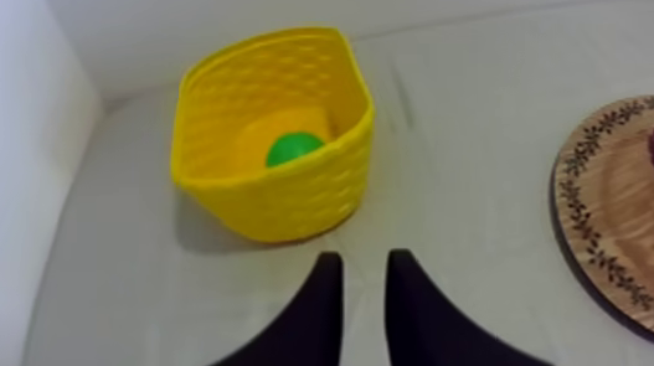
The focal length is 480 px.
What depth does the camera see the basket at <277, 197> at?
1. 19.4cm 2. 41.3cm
2. 41.3cm
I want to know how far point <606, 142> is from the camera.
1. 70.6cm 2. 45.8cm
2. 45.8cm
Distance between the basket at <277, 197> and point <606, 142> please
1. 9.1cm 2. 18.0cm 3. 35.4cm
3. 35.4cm
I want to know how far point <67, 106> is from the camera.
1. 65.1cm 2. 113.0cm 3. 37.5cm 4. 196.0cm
1. 65.1cm
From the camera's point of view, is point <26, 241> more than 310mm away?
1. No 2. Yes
2. Yes
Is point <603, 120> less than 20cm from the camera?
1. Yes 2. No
2. No
